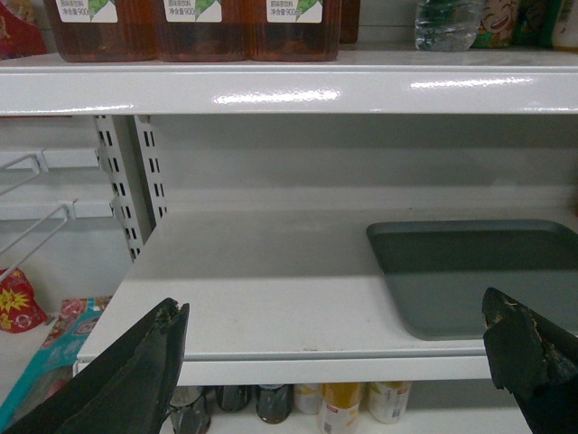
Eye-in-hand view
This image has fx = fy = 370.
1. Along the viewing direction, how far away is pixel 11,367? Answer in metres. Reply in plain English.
It's 0.654 m away.
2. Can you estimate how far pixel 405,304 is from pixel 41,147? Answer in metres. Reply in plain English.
That's roughly 0.618 m.
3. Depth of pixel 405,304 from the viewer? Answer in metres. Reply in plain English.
About 0.459 m from the camera.
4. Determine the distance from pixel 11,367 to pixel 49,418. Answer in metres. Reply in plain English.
About 0.796 m.
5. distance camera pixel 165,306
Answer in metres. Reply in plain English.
Around 0.090 m.
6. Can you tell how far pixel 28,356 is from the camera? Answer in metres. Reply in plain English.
About 0.675 m.
